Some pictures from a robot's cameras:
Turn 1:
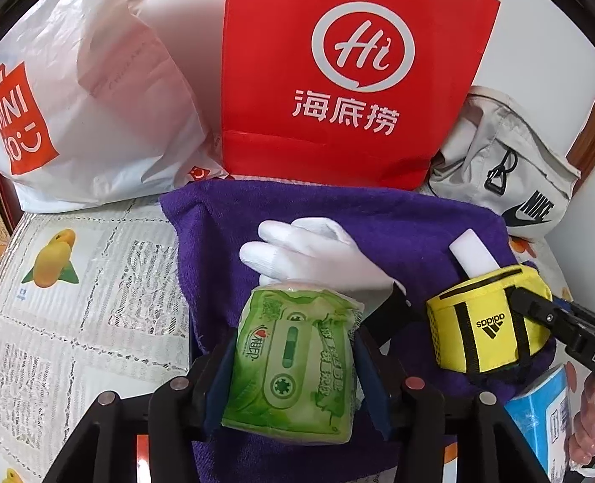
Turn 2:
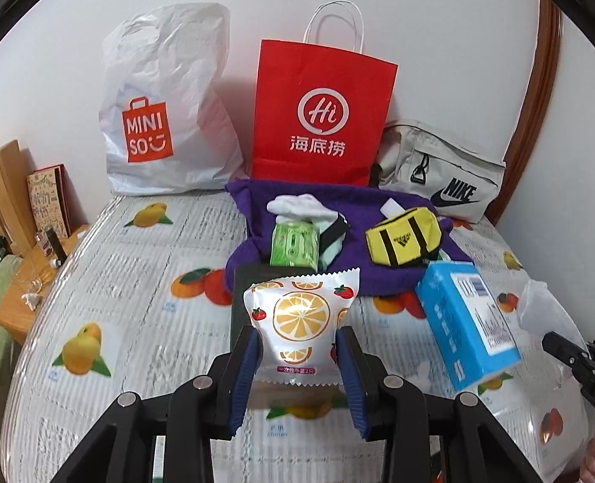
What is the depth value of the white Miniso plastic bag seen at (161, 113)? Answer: Approx. 29.7 centimetres
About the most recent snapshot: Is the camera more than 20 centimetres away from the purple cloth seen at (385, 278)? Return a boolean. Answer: True
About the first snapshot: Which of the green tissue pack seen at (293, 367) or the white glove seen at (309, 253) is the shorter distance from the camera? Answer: The green tissue pack
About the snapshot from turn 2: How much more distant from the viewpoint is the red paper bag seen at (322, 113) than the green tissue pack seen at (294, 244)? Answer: Approx. 9.7 centimetres
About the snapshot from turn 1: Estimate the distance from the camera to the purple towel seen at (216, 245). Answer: Approx. 18.0 centimetres
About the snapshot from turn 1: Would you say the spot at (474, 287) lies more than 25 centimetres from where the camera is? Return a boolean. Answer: False
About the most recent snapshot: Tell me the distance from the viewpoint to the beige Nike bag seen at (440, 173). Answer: Approx. 45.6 centimetres
